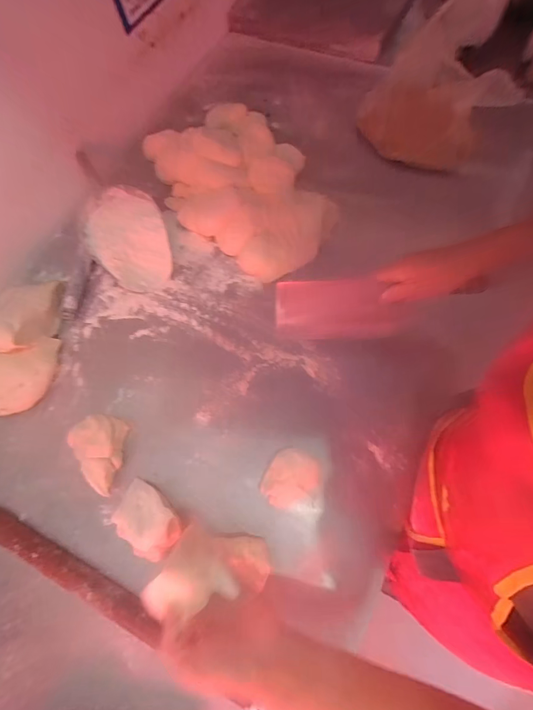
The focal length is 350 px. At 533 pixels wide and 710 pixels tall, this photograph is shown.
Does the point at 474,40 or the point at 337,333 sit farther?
the point at 474,40

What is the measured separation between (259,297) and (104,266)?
28.3 cm

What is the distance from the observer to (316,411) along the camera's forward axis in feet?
1.768

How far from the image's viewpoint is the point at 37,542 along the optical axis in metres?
0.466

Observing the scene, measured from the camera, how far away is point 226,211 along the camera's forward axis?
25.11 inches

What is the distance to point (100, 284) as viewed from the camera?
643mm

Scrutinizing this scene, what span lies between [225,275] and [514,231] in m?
0.432

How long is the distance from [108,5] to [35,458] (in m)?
0.773

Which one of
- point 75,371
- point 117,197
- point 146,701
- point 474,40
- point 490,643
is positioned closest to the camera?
point 490,643

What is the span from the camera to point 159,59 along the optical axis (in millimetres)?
719

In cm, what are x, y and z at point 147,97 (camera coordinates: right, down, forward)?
(-27.3, -59.0, 79.5)

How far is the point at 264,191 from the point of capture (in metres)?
0.656

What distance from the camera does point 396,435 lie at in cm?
52.1

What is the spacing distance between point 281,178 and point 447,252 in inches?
14.15

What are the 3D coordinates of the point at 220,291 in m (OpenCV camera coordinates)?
(-0.083, -0.114, 0.625)

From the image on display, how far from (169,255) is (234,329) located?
0.612ft

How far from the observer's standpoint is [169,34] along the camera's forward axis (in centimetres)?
78.6

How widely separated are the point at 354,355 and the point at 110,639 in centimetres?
51.0

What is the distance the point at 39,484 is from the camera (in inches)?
20.58

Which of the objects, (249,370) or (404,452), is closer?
(404,452)

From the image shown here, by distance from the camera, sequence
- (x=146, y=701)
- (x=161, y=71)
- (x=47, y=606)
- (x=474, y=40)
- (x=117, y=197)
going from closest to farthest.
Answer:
1. (x=146, y=701)
2. (x=47, y=606)
3. (x=117, y=197)
4. (x=161, y=71)
5. (x=474, y=40)

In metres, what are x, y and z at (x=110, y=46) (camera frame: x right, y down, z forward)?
(-0.310, -0.612, 0.688)

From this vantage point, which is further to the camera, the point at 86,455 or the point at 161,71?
the point at 161,71
